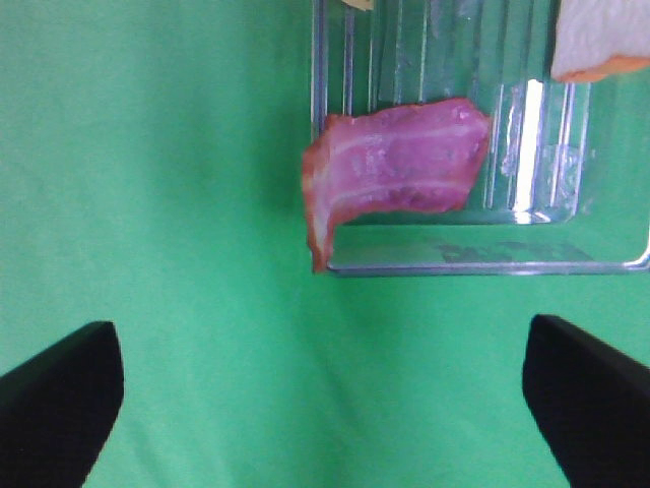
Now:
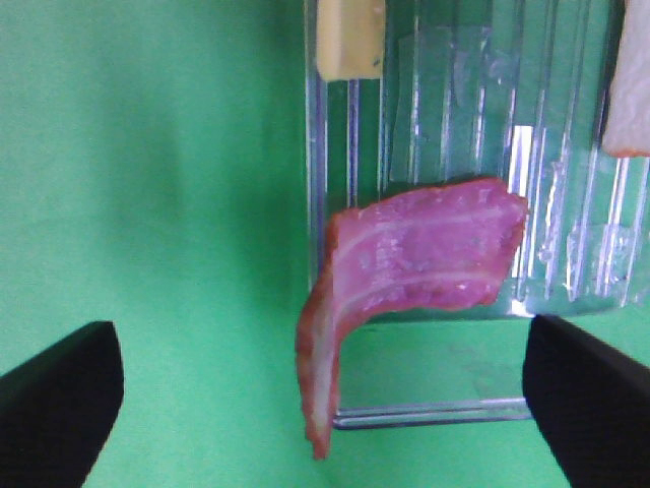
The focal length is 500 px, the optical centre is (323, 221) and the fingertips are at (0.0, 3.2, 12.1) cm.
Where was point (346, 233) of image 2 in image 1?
[342, 135]
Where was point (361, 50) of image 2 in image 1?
out of view
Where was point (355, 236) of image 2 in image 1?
[349, 140]
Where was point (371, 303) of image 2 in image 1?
[361, 201]
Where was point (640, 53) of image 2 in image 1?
out of view
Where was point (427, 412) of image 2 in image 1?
[404, 269]
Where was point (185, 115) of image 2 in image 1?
[213, 35]
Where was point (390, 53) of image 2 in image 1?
out of view
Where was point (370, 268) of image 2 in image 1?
[360, 172]
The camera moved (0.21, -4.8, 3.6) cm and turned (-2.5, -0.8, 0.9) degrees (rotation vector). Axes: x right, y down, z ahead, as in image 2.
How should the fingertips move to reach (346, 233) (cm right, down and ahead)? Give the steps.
Match in image 1: (342, 135)
Lens distortion: small
Corrected for the turn = (342, 135) rotated by (2.5, 0.8, -0.9) degrees = (348, 112)
Shift in y = 112 − 233 = -121 px
Pixels from centre = 112 − 221 = -109 px
Depth = (focal length × move down − pixels from centre × move ahead) / shift = (500 × (-4.8) − (-109) × 3.6) / (-121) = (-2400 − (-392.4)) / (-121) = -2007.6 / (-121) = 16.6 cm
Right of the camera = (x − centre x) × depth / focal length = (346 − 323) × 16.6 / 500 = 0.8 cm
Down from the camera = (y − centre y) × depth / focal length = (233 − 221) × 16.6 / 500 = 0.4 cm
Offset = (right, down, depth) − fingertips = (0.8, 0.4, 16.6) − (0.0, 3.2, 12.1) = (0.8, -2.8, 4.5) cm
Between the fingers? no
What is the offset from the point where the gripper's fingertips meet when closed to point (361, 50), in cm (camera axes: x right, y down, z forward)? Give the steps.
Match in image 1: out of view, so can't triangulate
Depth ≈ 15.6 cm
Right of the camera = (x − centre x) × depth / focal length = (361 − 323) × 15.6 / 500 = 1.2 cm
Down from the camera = (y − centre y) × depth / focal length = (50 − 221) × 15.6 / 500 = -5.3 cm
Offset = (right, down, depth) − fingertips = (1.2, -5.3, 15.6) − (0.0, 3.2, 12.1) = (1.2, -8.5, 3.5) cm
Between the fingers? no
